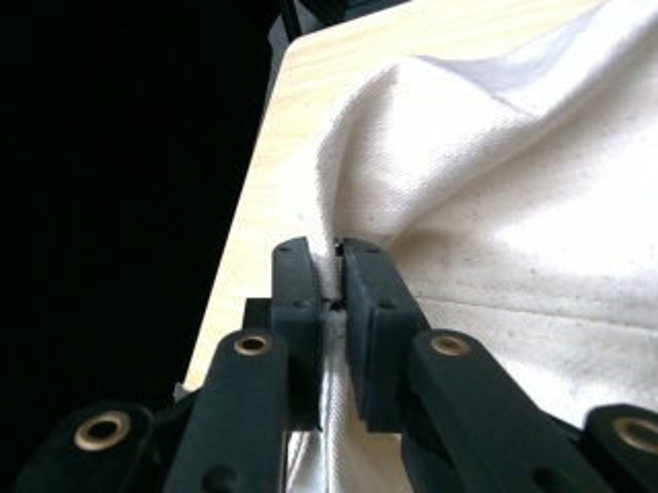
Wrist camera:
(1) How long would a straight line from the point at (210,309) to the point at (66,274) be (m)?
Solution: Around 0.632 m, point to point.
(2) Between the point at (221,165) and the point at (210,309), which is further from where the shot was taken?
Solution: The point at (221,165) is further.
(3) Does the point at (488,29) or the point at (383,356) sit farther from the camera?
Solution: The point at (488,29) is the more distant one.
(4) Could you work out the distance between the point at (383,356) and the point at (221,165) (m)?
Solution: The distance is about 1.326 m.
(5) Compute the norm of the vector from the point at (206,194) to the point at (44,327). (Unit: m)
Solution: I'd say 0.558 m.
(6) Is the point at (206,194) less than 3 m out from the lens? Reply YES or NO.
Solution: YES
